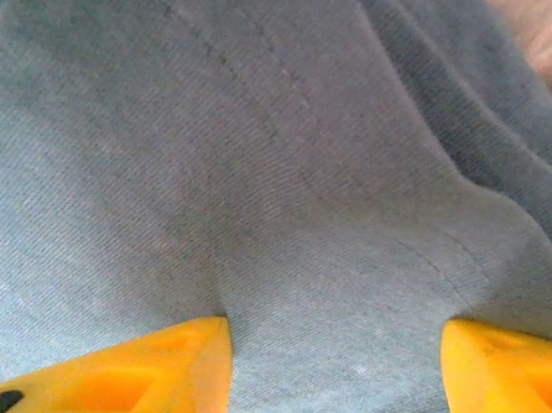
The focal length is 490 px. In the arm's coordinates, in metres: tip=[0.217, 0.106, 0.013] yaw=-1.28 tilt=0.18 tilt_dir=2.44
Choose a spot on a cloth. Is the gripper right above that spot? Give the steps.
Cloth: at (237, 95)
Where the gripper would land: (338, 338)
Gap right in the image ≈ -0.014 m
Gap up in the image ≈ 0.050 m
Image right, in the arm's axes = (cos(yaw), sin(yaw)) = (cos(-1.28), sin(-1.28)) = (0.287, -0.958)
Image up, in the arm's axes = (-sin(yaw), cos(yaw)) = (0.958, 0.287)
Move = gap right × image right + gap up × image up = -0.014 × (0.287, -0.958) + 0.050 × (0.958, 0.287) = (0.044, 0.028) m
New position = tip + move = (0.217, 0.106) + (0.044, 0.028) = (0.261, 0.134) m
Distance to move = √(0.044² + 0.028²) = 0.052 m
Lined up (within 0.02 m)? 0.052 ≥ 0.02, so no
